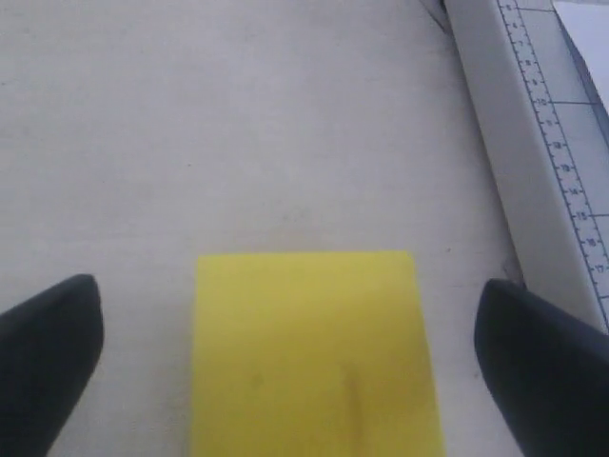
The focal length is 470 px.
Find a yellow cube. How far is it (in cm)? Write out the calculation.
Pixel: (314, 352)
Edges: (192, 354), (429, 354)
Apparent span = 429 - 192 = 237 px
Real span ≈ 6.0 cm
Distance from the camera = focal length * real span / apparent span = 470 * 6.0 / 237 = 11.9 cm
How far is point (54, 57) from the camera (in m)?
0.21
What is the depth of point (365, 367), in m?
0.12
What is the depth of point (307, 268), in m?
0.12
